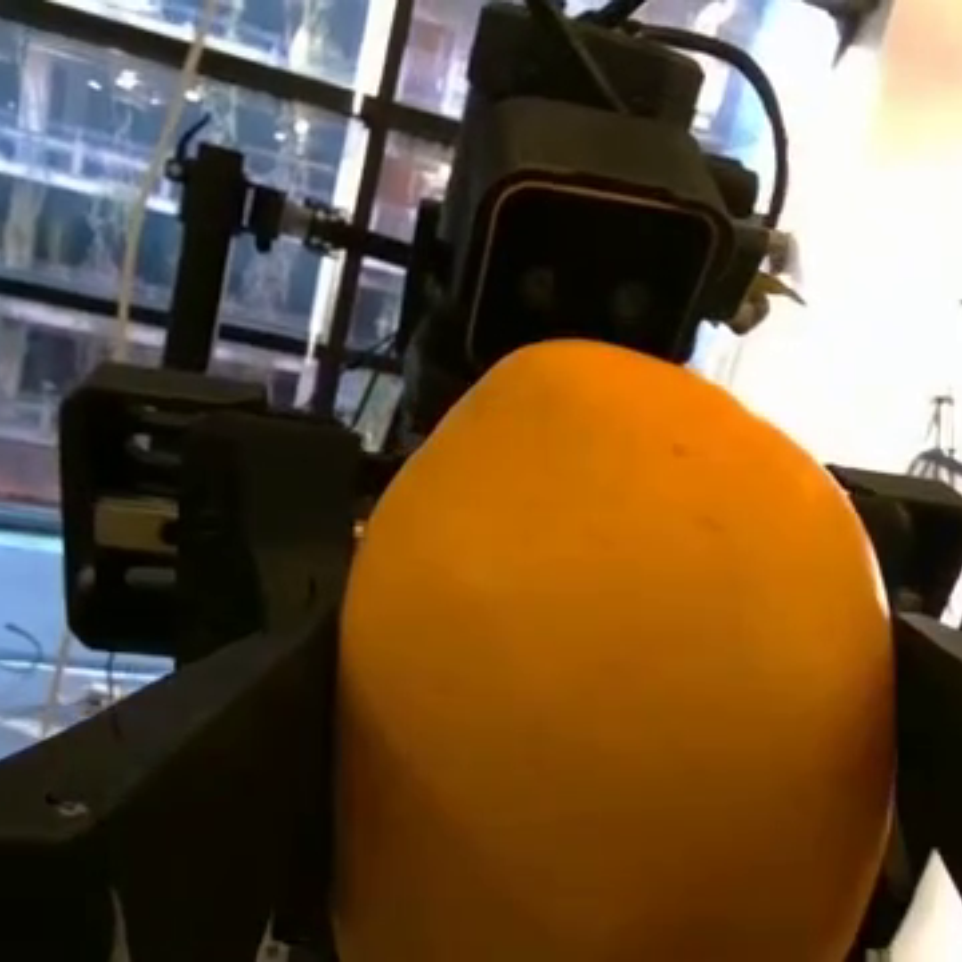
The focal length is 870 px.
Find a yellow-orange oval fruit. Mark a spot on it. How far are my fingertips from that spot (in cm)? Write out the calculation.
Where the fingertips would meet: at (601, 640), depth: about 11.0 cm
Yellow-orange oval fruit: at (615, 762), depth: about 8.5 cm
Forward = object depth - fingertip depth = 8.5 - 11.0 = -2.5 cm
Right of the fingertips: about -0.1 cm
Down from the fingertips: about 0.8 cm
Total distance = sqrt(forward^2 + right^2 + down^2) = sqrt((-2.5)^2 + (-0.1)^2 + 0.8^2) = 2.6 cm
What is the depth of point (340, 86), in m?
2.66
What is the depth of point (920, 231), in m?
2.18
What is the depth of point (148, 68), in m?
2.56
